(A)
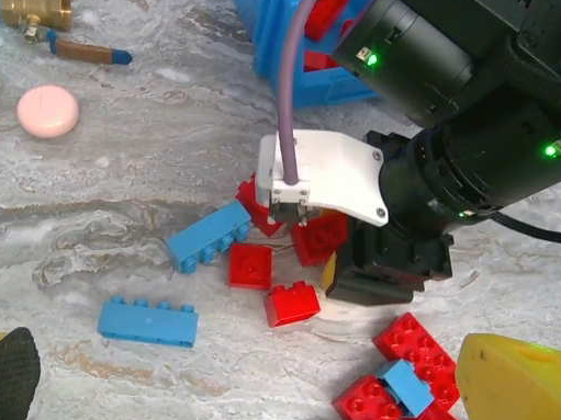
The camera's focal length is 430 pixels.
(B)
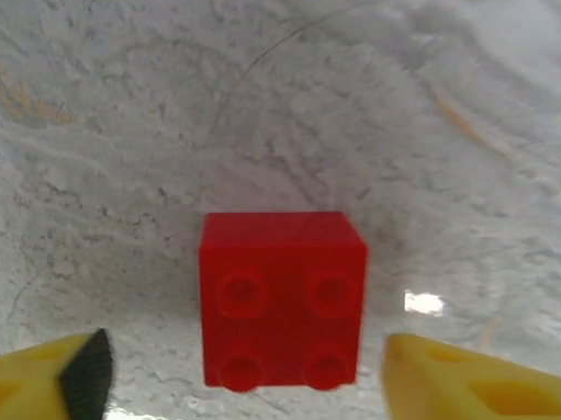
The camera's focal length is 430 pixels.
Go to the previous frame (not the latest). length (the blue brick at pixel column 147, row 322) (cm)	6.4
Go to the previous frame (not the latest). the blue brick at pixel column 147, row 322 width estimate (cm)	2.3
